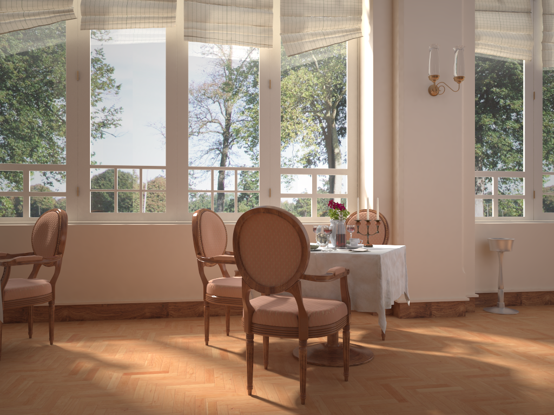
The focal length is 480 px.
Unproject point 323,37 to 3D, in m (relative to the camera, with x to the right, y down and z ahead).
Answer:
(0.41, -1.57, 4.27)

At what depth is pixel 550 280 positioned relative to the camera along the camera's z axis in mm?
4686

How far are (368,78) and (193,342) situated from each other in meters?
2.71

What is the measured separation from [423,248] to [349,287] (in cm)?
174

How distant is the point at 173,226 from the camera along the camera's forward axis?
4.10 m

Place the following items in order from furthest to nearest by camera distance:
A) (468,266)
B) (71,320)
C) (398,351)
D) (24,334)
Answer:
(468,266), (71,320), (24,334), (398,351)

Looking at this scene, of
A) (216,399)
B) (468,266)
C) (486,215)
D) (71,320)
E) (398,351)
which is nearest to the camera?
(216,399)

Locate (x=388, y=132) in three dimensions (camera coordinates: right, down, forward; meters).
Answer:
(0.98, -0.71, 4.21)

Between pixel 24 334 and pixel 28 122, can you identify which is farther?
pixel 28 122

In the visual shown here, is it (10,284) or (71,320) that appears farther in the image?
(71,320)

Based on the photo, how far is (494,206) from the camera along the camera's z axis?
4.75 metres

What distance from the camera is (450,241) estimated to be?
414 centimetres

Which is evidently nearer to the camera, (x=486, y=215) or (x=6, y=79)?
(x=6, y=79)

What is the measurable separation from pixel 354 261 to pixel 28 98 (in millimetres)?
3177

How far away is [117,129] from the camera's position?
13.7 ft

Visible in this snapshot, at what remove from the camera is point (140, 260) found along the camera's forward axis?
4.06 meters

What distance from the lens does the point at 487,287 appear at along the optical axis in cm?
458

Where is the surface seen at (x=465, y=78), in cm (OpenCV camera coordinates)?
(170, -122, 433)

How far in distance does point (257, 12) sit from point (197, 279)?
7.77 ft

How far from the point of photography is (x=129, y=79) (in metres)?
4.20

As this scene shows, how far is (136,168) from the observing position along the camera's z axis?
165 inches

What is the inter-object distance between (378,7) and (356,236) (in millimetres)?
2028

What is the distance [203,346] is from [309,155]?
2.06 meters
